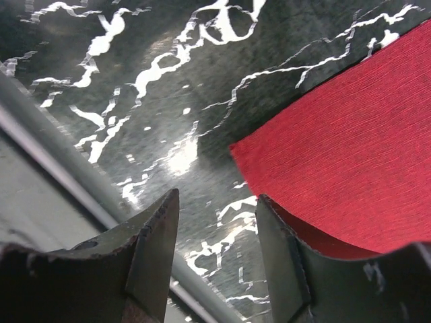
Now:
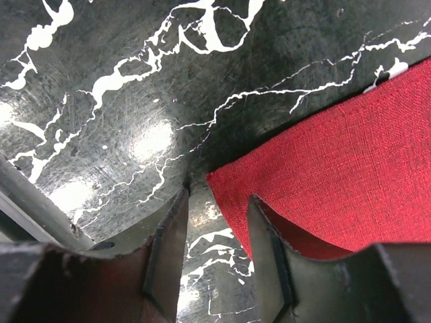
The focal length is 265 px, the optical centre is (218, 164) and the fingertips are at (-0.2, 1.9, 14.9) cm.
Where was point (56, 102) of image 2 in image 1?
[111, 94]
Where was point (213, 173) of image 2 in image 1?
[234, 145]
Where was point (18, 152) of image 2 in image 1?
[82, 137]
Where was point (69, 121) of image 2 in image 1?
[122, 108]
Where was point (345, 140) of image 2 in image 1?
[348, 107]
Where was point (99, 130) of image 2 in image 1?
[143, 114]
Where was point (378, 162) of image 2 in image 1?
[381, 125]
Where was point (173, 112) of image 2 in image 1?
[200, 95]
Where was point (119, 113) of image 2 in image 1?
[158, 99]
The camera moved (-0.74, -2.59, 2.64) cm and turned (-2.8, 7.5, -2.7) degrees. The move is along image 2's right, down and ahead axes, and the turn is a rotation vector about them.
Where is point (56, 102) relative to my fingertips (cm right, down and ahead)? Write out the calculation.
Same point in image 1: (111, 94)
Lens distortion: small
With the camera's turn undone = (111, 94) rotated by (2.8, -7.5, 2.7) degrees = (70, 69)
Disparity in y = 69 − 102 = -33 px
Pixels from centre = 69 − 164 = -95 px
Depth = (focal length × move down − pixels from centre × move ahead) ÷ disparity = (265 × (-2.59) − (-95) × 2.64) ÷ (-33) = (-686.35 − (-250.8)) ÷ (-33) = -435.55 ÷ (-33) = 13.2 cm
Right of the camera = (x − centre x) × depth ÷ focal length = (56 − 218) × 13.2 ÷ 265 = -8.1 cm
Down from the camera = (y − centre y) × depth ÷ focal length = (102 − 164) × 13.2 ÷ 265 = -3.1 cm
From the fingertips = (right, down, depth) − fingertips = (-8.1, -3.1, 13.2) − (-0.2, 1.9, 14.9) = (-7.9, -5.0, -1.7) cm
Between the fingers? no
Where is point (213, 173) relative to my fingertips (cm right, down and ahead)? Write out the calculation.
Same point in image 1: (234, 145)
Lens distortion: small
With the camera's turn undone = (234, 145) rotated by (2.8, -7.5, 2.7) degrees = (200, 132)
Disparity in y = 132 − 173 = -41 px
Pixels from centre = 132 − 164 = -32 px
Depth = (focal length × move down − pixels from centre × move ahead) ÷ disparity = (265 × (-2.59) − (-32) × 2.64) ÷ (-41) = (-686.35 − (-84.48)) ÷ (-41) = -601.87 ÷ (-41) = 14.7 cm
Right of the camera = (x − centre x) × depth ÷ focal length = (213 − 218) × 14.7 ÷ 265 = -0.3 cm
Down from the camera = (y − centre y) × depth ÷ focal length = (173 − 164) × 14.7 ÷ 265 = 0.5 cm
From the fingertips = (right, down, depth) − fingertips = (-0.3, 0.5, 14.7) − (-0.2, 1.9, 14.9) = (-0.1, -1.4, -0.2) cm
Between the fingers? maybe
